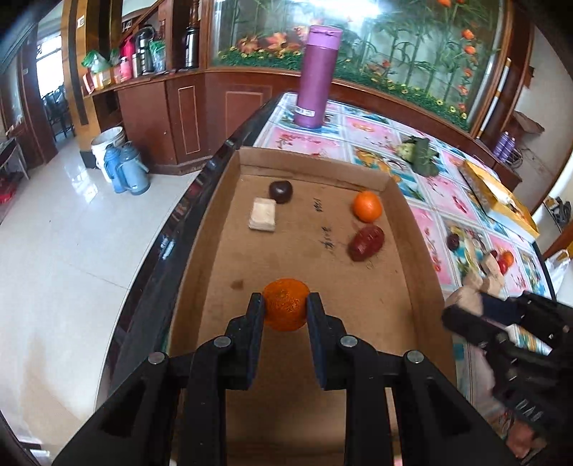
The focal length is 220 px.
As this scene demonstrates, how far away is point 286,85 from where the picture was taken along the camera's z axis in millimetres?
1012

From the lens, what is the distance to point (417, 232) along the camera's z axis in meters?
0.20

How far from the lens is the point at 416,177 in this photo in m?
0.35

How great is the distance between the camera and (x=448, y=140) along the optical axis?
1.05m

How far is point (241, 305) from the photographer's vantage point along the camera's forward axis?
6.65 inches

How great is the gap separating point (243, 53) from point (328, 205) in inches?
49.45

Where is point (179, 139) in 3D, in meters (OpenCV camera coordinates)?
(-0.694, -0.665, 1.217)

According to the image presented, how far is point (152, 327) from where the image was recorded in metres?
0.15

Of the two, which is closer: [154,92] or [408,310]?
[408,310]

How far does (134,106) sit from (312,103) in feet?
4.30

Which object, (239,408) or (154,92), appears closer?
(239,408)

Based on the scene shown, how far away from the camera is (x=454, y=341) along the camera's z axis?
0.543ft

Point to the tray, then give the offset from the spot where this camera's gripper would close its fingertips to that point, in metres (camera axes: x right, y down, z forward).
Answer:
(412, 286), offset (0.130, 0.012, 0.064)

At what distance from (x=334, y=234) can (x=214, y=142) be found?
1429mm

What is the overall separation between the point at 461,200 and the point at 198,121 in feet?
4.72

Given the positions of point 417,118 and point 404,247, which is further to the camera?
point 417,118

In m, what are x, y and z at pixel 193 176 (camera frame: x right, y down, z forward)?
(-0.643, -0.451, 1.405)

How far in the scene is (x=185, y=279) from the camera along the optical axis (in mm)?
138
